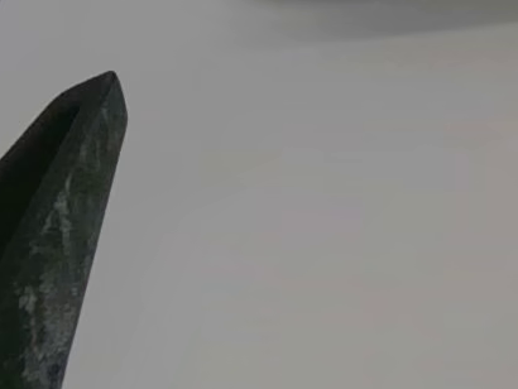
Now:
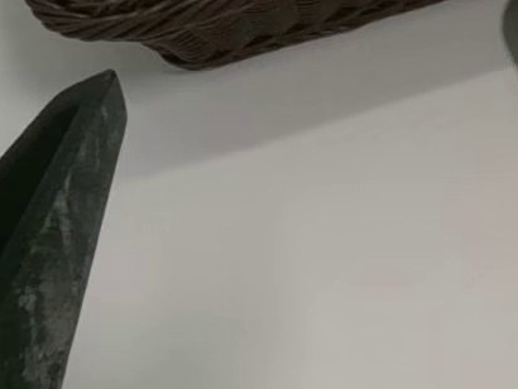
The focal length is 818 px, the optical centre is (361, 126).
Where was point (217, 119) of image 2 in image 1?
[392, 19]
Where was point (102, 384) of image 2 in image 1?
[278, 151]
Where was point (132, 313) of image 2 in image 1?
[308, 115]
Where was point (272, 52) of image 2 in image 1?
out of view
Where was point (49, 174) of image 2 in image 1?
on the gripper
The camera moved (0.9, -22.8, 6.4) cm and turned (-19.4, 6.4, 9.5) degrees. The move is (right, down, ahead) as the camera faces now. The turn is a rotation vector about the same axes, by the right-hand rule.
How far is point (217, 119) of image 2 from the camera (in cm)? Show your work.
Match in image 1: (392, 19)
Lens distortion: small
Corrected for the turn = (392, 19) rotated by (19.4, -6.4, -9.5) degrees = (253, -284)
Parallax in y = -284 - 119 = -403 px
Pixels from centre = -284 - 126 = -410 px
Depth = (focal length · move down - pixels from centre · move ahead) / parallax = (818 · (-22.8) - (-410) · 6.4) / (-403) = (-18650.4 - (-2624)) / (-403) = -16026.4 / (-403) = 39.8 cm
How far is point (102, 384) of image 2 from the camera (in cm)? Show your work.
Match in image 1: (278, 151)
Lens distortion: small
Corrected for the turn = (278, 151) rotated by (19.4, -6.4, -9.5) degrees = (159, -113)
Parallax in y = -113 - 384 = -497 px
Pixels from centre = -113 - 126 = -239 px
Depth = (focal length · move down - pixels from centre · move ahead) / parallax = (818 · (-22.8) - (-239) · 6.4) / (-497) = (-18650.4 - (-1529.6)) / (-497) = -17120.8 / (-497) = 34.4 cm
